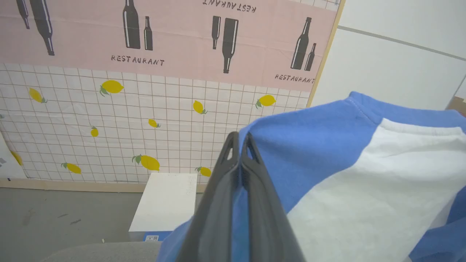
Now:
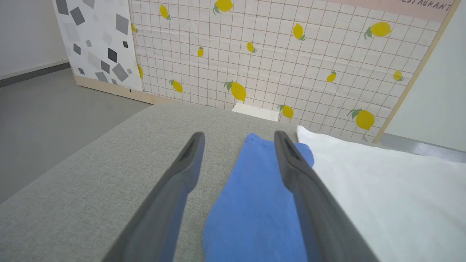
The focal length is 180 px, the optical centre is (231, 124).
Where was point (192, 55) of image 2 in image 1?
[84, 136]
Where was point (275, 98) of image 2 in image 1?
[190, 162]
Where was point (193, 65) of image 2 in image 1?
[89, 145]
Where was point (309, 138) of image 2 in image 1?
out of view
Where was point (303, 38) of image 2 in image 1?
[204, 111]
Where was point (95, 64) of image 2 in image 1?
out of view
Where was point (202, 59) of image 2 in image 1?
[98, 139]
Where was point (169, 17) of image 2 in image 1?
[44, 100]
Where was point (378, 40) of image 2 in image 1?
[267, 108]
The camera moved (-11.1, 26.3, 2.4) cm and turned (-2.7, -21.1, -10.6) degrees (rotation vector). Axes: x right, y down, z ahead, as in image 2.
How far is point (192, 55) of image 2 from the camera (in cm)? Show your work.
In image 1: (84, 136)
Lens distortion: small
Without the rotation = (84, 136) rotated by (2.7, 21.1, 10.6) degrees = (173, 109)
Shift in y = 109 - 55 = 54 px
Pixels from centre = 109 - 124 = -15 px
Depth = (focal length * move down - pixels from centre * move ahead) / shift = (180 * 26.3 - (-15) * 2.4) / 54 = (4734 - (-36)) / 54 = 4770 / 54 = 88.3 cm
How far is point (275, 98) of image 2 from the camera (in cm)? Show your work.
In image 1: (190, 162)
Lens distortion: small
Without the rotation = (190, 162) rotated by (2.7, 21.1, 10.6) degrees = (252, 151)
Shift in y = 151 - 98 = 53 px
Pixels from centre = 151 - 124 = 27 px
Depth = (focal length * move down - pixels from centre * move ahead) / shift = (180 * 26.3 - 27 * 2.4) / 53 = (4734 - 64.8) / 53 = 4669.2 / 53 = 88.1 cm
